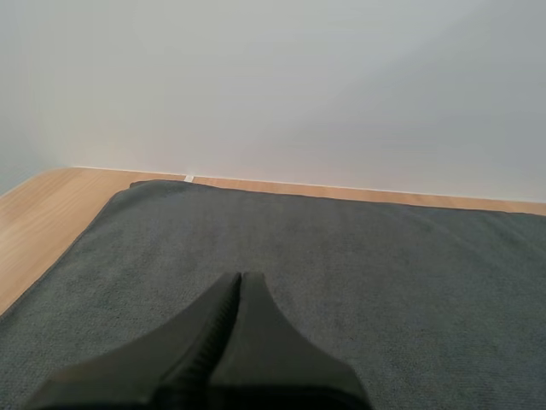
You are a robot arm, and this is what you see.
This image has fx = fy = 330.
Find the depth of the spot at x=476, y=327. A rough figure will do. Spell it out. Twenty-eight centimetres.
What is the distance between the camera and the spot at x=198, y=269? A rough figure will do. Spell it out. Thirty-two centimetres.
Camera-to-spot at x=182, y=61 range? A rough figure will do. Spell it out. Forty-one centimetres.
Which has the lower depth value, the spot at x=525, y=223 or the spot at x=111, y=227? The spot at x=111, y=227.
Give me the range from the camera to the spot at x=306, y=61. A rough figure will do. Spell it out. Forty centimetres.
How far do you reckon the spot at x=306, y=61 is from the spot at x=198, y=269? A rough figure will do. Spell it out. Twenty-seven centimetres.
